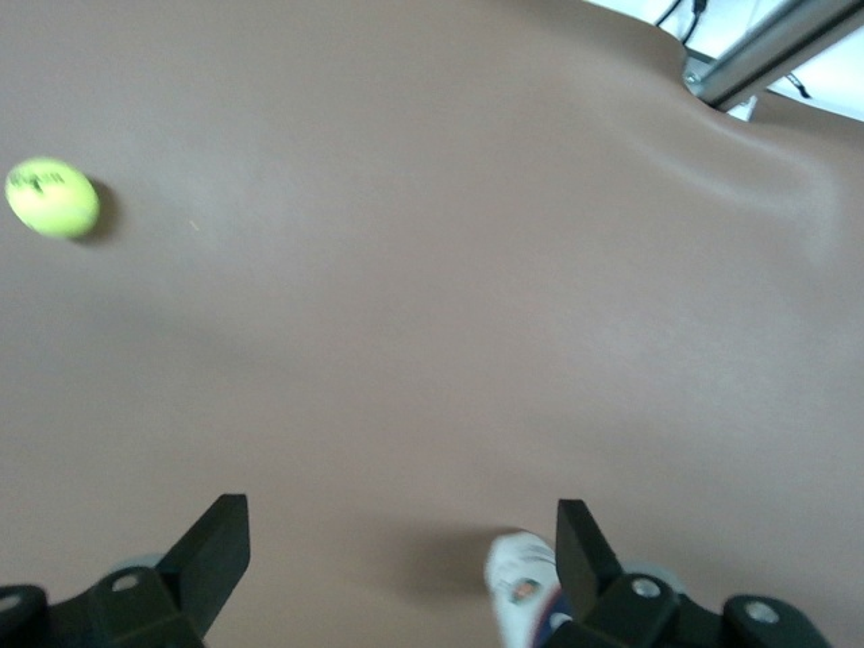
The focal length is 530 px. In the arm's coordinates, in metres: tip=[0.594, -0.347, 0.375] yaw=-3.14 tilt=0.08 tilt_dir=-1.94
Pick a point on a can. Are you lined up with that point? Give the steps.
Can: pixel (519, 589)
Spot straight below the gripper: (416, 385)
Offset right in the image ≈ 0.086 m
Offset up in the image ≈ -0.163 m
Image right, in the arm's axes = (cos(yaw), sin(yaw)) = (cos(-3.14), sin(-3.14)) = (-1.000, -0.002)
Image up, in the arm's axes = (-sin(yaw), cos(yaw)) = (0.002, -1.000)
Move = offset right * image right + offset up * image up = 0.086 * (-1.000, -0.002) + (-0.163) * (0.002, -1.000) = (-0.086, 0.163) m
Goal = tip + move = (0.594, -0.347) + (-0.086, 0.163) = (0.508, -0.184) m
Distance to move = sqrt((-0.086)^2 + 0.163^2) = 0.184 m
Lined up (within 0.02 m)? 0.184 >= 0.02, so no
